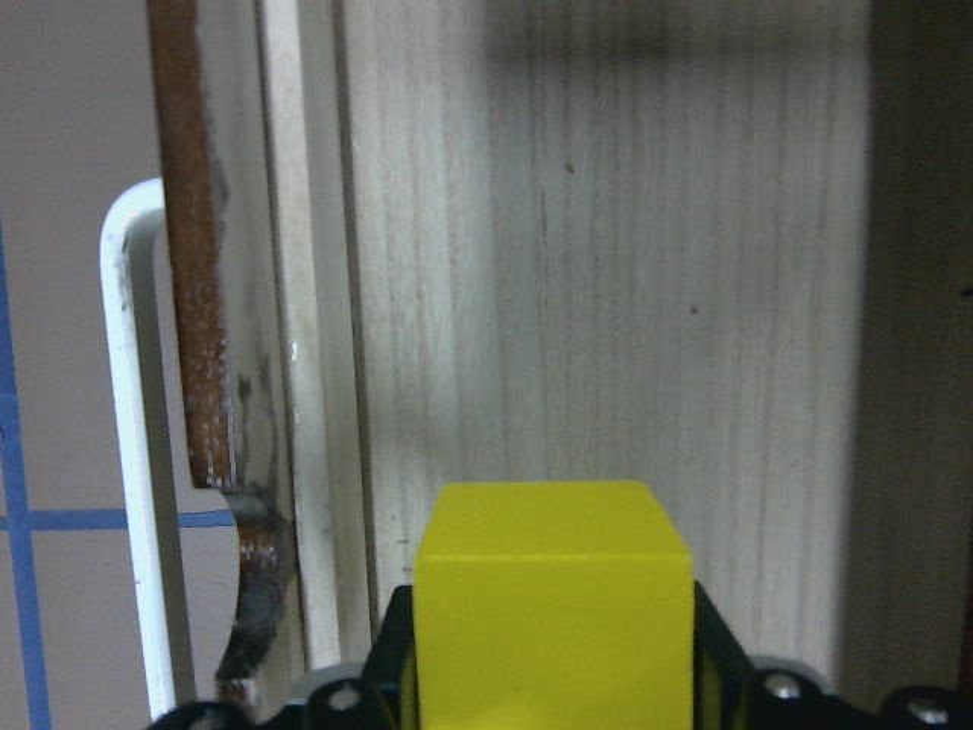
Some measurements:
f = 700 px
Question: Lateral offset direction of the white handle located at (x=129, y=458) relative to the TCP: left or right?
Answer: left

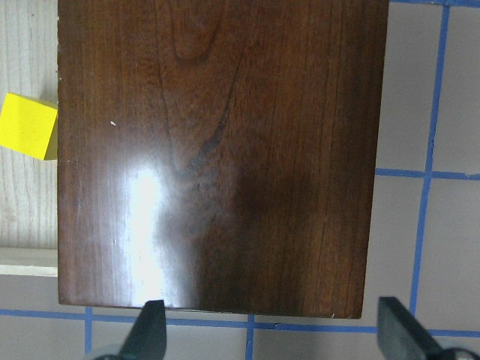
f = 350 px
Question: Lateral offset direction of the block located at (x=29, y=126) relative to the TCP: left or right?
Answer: left

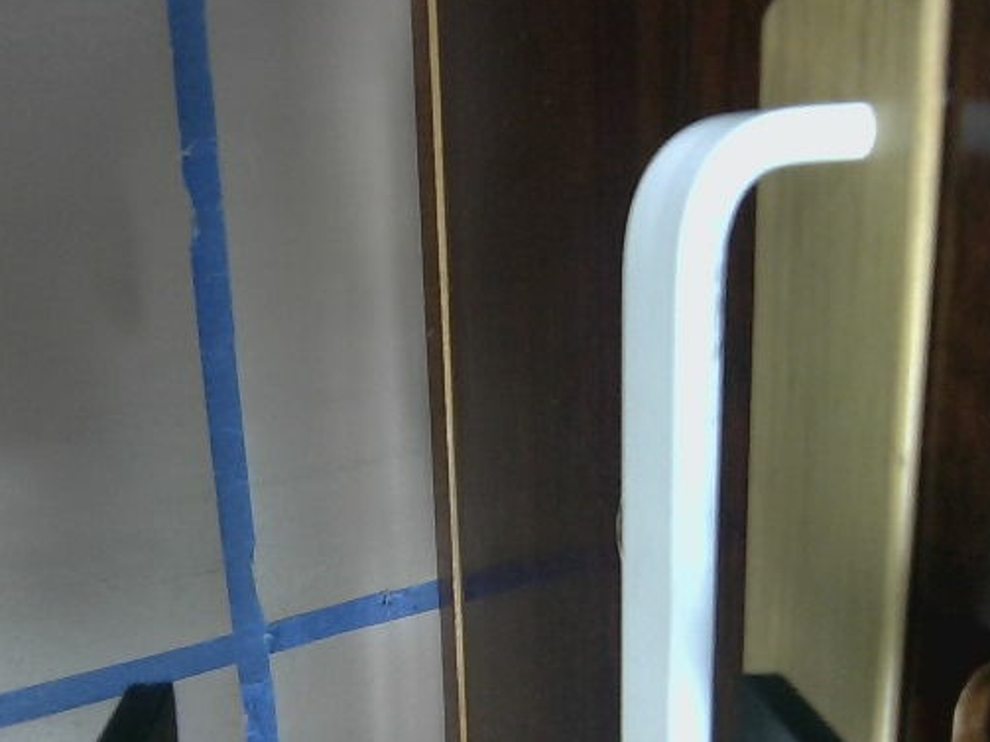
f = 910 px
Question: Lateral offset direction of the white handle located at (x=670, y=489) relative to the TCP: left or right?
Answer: right

